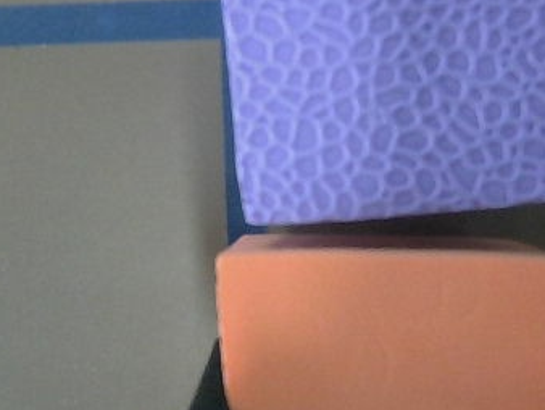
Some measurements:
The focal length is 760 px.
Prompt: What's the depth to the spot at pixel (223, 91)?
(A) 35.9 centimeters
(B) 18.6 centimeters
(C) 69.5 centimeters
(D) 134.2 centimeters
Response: B

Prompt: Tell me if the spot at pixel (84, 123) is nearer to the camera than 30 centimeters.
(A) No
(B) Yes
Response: B

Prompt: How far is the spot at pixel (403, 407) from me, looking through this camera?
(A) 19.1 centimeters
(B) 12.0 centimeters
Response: B

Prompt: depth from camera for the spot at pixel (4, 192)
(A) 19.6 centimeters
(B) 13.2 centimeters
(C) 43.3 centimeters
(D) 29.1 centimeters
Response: A

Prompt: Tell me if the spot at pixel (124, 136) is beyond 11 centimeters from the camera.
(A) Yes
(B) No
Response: A

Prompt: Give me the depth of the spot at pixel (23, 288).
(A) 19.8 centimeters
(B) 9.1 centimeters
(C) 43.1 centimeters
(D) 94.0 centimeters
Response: A

